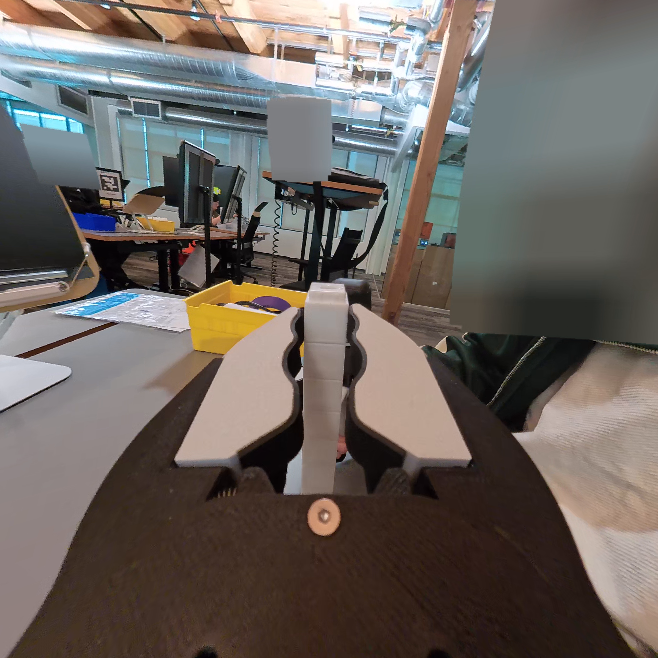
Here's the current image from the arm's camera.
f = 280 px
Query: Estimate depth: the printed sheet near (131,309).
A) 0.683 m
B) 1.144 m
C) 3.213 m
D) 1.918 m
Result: A)
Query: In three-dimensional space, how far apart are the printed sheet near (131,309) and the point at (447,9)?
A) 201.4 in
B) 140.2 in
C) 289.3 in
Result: B)
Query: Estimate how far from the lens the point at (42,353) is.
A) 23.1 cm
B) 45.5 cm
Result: B)
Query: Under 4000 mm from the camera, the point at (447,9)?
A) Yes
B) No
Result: A)
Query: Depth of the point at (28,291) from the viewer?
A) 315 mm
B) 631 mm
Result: A)
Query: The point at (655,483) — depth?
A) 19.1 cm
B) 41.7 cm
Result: A)
